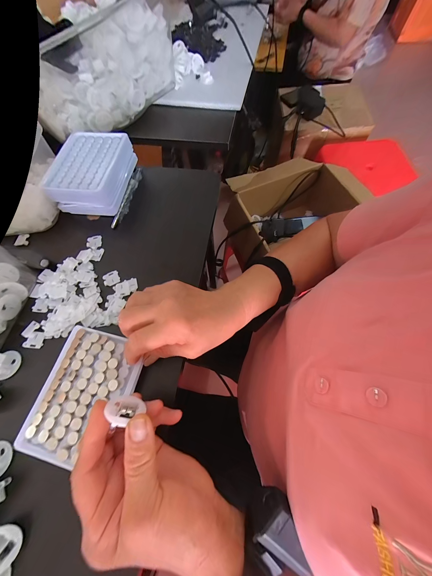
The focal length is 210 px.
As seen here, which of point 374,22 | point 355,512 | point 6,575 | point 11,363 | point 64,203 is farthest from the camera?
point 374,22

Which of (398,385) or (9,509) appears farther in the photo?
(9,509)

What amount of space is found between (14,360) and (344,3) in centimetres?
221.3

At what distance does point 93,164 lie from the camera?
32.4 cm

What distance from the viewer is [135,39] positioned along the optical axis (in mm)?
343

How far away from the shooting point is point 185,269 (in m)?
0.566

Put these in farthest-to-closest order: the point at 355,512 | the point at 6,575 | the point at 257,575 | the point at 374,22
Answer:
the point at 374,22, the point at 6,575, the point at 257,575, the point at 355,512

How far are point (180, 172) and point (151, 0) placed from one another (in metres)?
0.278

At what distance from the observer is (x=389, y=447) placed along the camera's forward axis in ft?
0.451

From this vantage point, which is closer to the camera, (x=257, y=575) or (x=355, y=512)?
(x=355, y=512)

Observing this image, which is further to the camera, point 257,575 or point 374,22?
point 374,22

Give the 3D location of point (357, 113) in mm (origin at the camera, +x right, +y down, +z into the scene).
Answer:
(641, -788, 959)

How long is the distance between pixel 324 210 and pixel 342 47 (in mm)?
982

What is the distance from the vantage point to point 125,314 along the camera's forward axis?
0.695ft

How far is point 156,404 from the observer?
7.95 inches

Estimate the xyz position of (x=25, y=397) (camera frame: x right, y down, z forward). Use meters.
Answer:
(-0.243, 0.141, 0.271)

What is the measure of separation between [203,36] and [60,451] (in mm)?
864

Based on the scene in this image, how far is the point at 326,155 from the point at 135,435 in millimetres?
1084

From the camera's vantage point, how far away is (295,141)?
2.787 feet

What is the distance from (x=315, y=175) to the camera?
61.3 cm

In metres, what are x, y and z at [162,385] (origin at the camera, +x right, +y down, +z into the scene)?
(-0.073, 0.134, 0.290)

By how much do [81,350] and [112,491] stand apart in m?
0.144

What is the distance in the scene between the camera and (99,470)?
0.163 m
